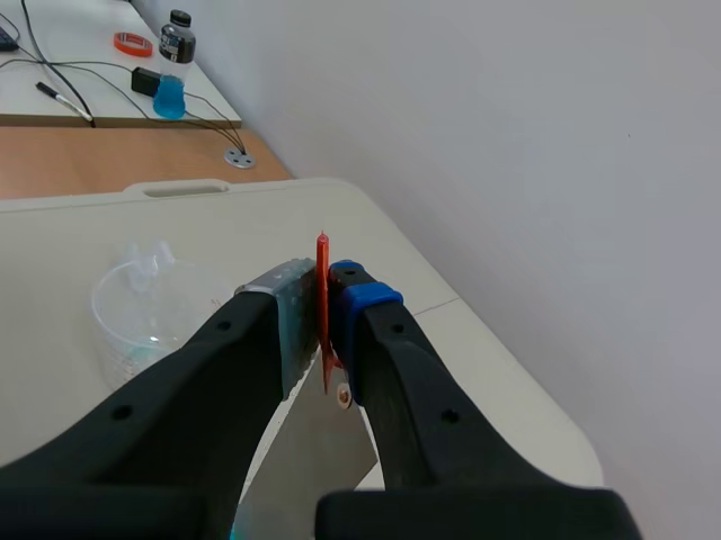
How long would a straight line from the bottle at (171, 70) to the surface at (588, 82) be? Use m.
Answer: 0.835 meters
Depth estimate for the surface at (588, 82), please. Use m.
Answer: 0.559 meters
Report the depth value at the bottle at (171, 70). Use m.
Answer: 0.953 meters
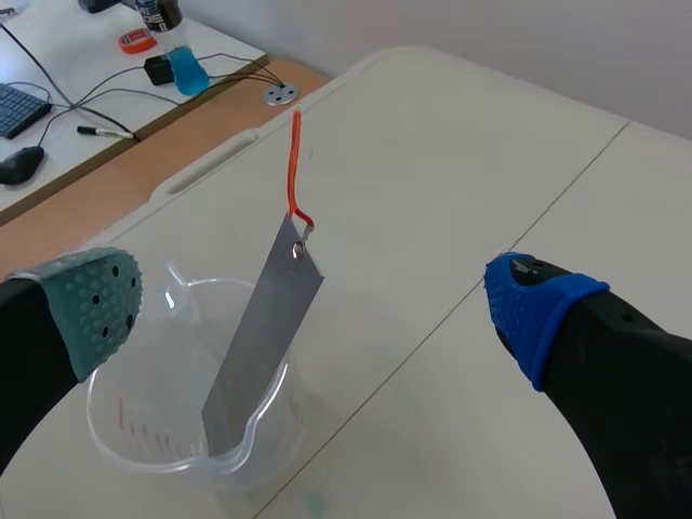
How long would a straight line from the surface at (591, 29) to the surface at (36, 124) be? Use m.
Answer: 1.026 meters
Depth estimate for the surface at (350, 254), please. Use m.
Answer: 0.324 meters
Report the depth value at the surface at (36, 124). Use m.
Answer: 0.884 meters
